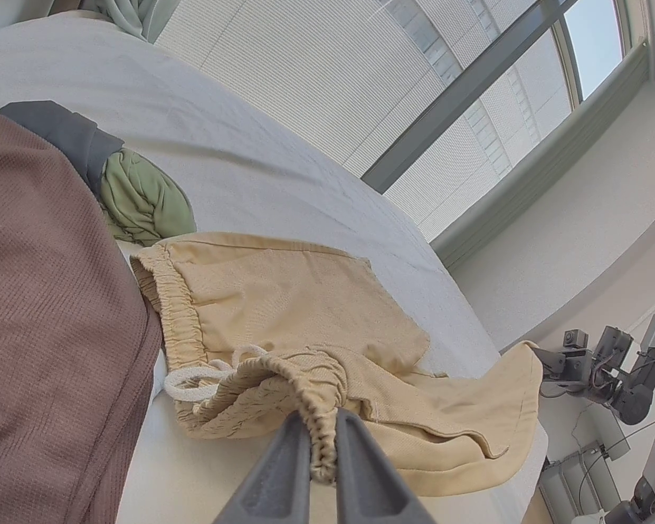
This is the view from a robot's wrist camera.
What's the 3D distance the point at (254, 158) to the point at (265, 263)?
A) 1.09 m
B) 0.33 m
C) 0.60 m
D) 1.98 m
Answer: B)
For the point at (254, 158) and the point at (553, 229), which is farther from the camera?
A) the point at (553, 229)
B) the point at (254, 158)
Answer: A)
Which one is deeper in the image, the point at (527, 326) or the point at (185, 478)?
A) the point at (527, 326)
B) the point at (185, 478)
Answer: A)
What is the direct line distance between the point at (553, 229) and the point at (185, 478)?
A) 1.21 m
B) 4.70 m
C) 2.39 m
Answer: C)
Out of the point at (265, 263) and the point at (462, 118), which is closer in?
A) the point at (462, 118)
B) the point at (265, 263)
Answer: B)
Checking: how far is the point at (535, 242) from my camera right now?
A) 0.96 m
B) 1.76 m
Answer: B)
